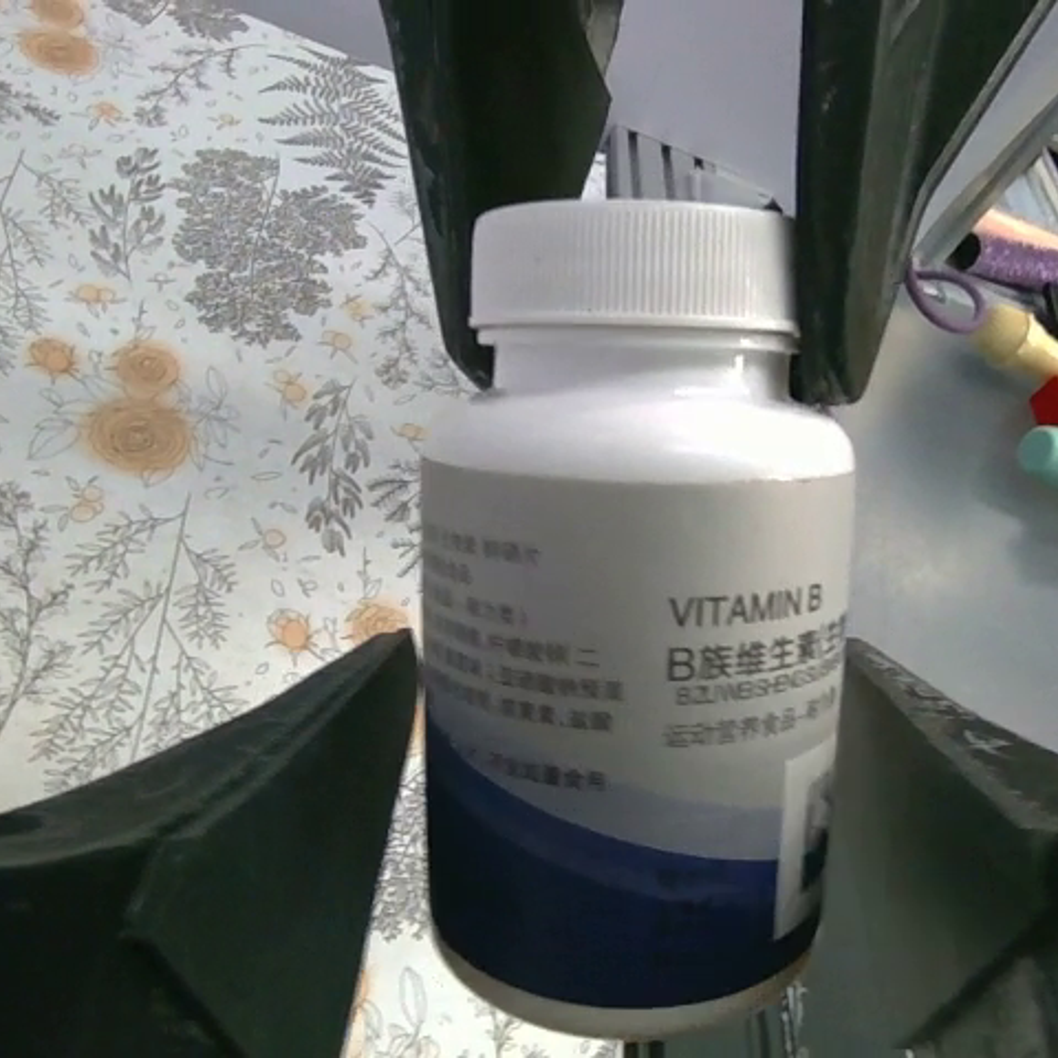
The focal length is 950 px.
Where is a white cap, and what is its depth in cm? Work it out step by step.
Pixel: (622, 263)
Edges: (472, 264), (789, 268)
Size in pixels = sqrt((789 - 472)^2 + (268 - 264)^2) = 317 px
Actual size ≈ 3.2 cm
Distance = focal length * actual size / size in pixels = 950 * 3.2 / 317 = 9.6 cm
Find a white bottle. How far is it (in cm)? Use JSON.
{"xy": [635, 479], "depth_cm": 8.7}
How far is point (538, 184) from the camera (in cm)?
12.1
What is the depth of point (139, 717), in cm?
36.3
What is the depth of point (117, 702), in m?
0.362
